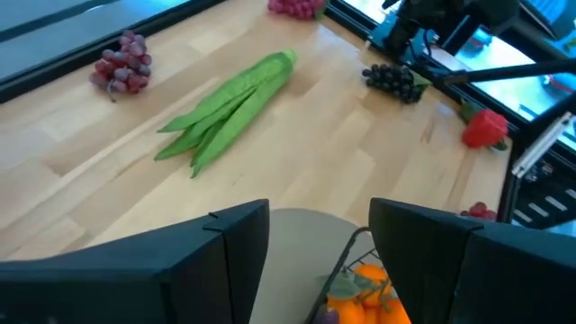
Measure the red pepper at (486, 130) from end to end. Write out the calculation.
True span ≈ 7.5 cm
Endpoints: (477, 147), (495, 114)
Span in pixels = √((495 - 477)² + (147 - 114)²) = 38 px
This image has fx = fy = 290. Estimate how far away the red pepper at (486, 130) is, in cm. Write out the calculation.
Distance = focal length × true span / span in pixels = 290 × 7.5 / 38 = 57.2 cm
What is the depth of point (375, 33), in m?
0.696
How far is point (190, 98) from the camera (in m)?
0.493
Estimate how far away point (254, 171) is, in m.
0.457
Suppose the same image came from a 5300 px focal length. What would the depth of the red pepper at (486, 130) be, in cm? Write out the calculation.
Distance = focal length × true span / span in pixels = 5300 × 7.5 / 38 = 1046.1 cm
